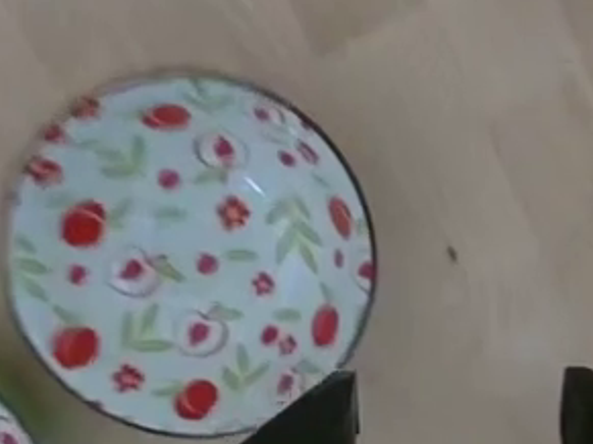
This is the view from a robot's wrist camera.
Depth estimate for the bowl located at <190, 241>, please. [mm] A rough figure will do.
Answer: Approx. 255mm.
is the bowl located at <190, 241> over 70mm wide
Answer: Yes.
